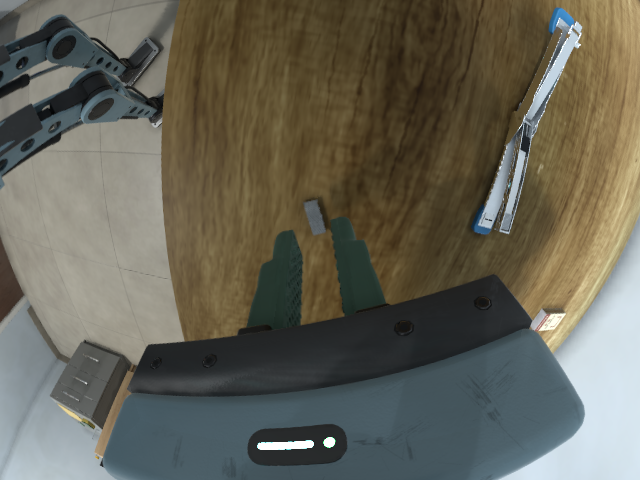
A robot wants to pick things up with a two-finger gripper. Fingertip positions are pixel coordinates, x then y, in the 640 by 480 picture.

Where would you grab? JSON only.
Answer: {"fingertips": [[502, 76], [546, 127]]}

